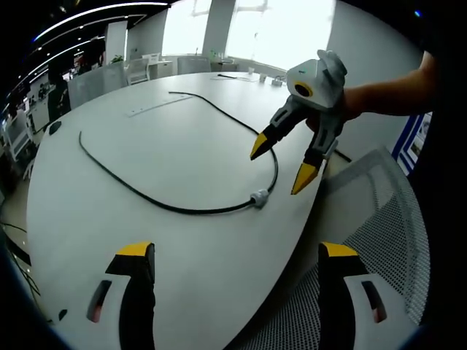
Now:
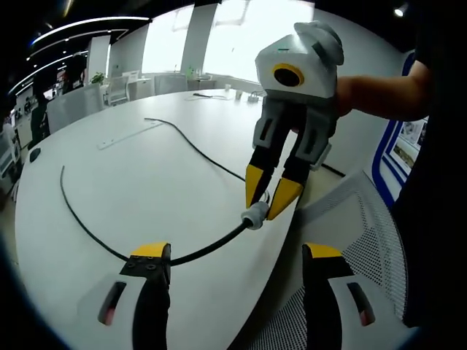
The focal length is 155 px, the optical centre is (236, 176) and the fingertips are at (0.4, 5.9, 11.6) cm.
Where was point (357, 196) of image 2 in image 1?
[380, 168]
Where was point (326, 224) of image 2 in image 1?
[349, 195]
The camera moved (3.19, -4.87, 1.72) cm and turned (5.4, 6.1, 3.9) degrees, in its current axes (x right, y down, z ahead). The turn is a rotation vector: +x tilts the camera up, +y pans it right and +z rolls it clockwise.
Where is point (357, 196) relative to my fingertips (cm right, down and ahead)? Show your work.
Match in image 1: (380, 168)
Lens distortion: too large to triangulate
Depth: about 21.6 cm
Right of the camera: about 22.1 cm
Down from the camera: about 3.6 cm
From the fingertips = (right, down, depth) - fingertips = (22.1, 3.6, 21.6) - (0.4, 5.9, 11.6) = (21.7, -2.3, 10.0) cm
Between the fingers? no
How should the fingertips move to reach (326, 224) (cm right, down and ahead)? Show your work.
Match in image 1: (349, 195)
Lens distortion: too large to triangulate
Depth: about 25.8 cm
Right of the camera: about 17.9 cm
Down from the camera: about 9.5 cm
From the fingertips = (right, down, depth) - fingertips = (17.9, 9.5, 25.8) - (0.4, 5.9, 11.6) = (17.5, 3.6, 14.2) cm
Between the fingers? no
